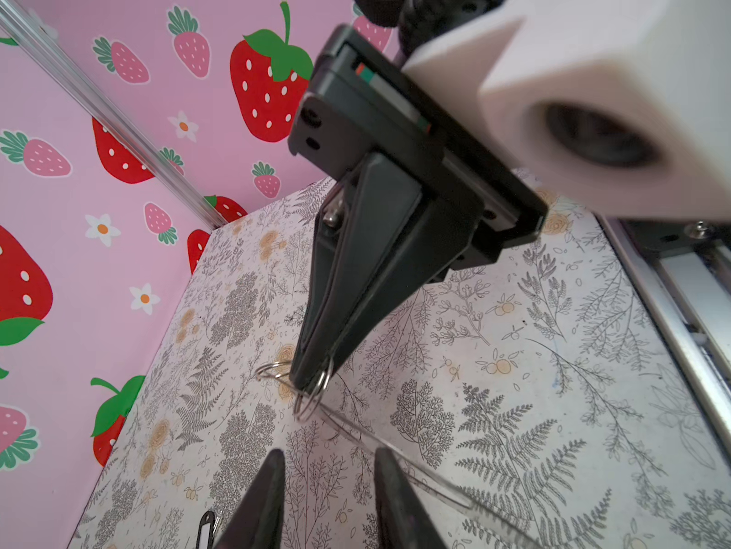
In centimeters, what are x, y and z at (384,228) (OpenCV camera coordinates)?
(0.6, -1.4, 10.3)

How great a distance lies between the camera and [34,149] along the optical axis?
0.49 meters

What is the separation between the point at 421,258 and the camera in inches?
4.27

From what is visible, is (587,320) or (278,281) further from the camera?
(278,281)

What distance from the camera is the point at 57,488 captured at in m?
0.41

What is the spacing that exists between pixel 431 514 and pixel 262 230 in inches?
21.72

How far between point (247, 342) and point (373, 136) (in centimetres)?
42.8

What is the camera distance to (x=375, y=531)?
0.25 meters

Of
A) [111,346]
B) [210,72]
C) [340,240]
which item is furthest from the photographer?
[210,72]

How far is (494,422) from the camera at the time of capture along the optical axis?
0.27 m

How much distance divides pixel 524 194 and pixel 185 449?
0.48 m

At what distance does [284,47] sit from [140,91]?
31.4cm

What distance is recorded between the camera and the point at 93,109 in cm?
58.2

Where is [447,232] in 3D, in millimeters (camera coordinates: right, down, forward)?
(27, -13, 109)

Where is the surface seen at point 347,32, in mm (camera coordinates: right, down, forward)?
(-6, -70, 98)

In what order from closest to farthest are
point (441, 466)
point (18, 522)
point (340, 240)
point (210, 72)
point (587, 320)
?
point (340, 240), point (441, 466), point (587, 320), point (18, 522), point (210, 72)

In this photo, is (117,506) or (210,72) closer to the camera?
(117,506)

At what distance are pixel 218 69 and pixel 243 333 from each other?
457mm

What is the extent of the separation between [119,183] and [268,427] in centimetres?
59.7

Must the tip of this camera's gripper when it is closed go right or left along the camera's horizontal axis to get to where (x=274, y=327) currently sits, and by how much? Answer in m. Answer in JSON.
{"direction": "left", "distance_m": 0.129}

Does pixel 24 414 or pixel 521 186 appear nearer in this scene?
pixel 521 186

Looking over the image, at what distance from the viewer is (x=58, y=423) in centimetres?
42.7

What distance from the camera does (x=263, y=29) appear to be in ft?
1.68

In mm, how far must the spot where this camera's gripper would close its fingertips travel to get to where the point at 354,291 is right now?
51

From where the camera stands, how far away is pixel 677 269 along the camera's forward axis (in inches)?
11.04

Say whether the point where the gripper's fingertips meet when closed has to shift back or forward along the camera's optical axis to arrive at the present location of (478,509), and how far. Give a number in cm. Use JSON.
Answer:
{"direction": "forward", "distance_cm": 14.5}

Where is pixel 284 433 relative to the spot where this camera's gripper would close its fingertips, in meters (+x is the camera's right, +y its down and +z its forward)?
(-0.084, 0.118, 0.250)
